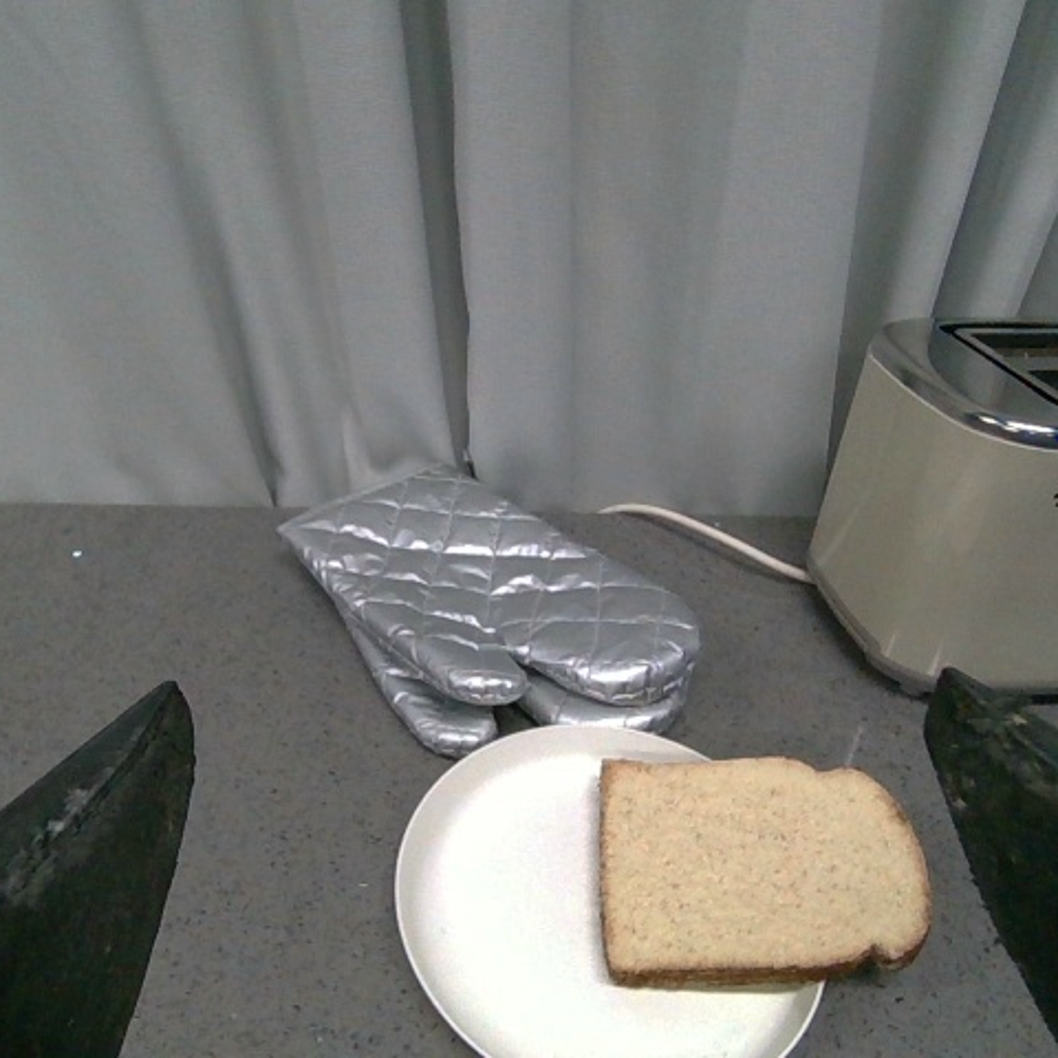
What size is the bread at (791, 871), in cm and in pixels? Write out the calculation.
Physical size: about 14.2 cm
Opposite edges: (600, 874), (924, 869)
Apparent size = sqrt((924 - 600)^2 + (874 - 869)^2) = 324 px
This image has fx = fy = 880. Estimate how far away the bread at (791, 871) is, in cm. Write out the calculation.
Distance = focal length * physical size / apparent size = 880 * 14.2 / 324 = 38.6 cm
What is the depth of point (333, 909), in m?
0.40
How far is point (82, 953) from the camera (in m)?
0.07
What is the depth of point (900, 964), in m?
0.36
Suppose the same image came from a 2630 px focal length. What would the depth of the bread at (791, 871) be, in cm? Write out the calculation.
Distance = focal length * physical size / apparent size = 2630 * 14.2 / 324 = 115.3 cm
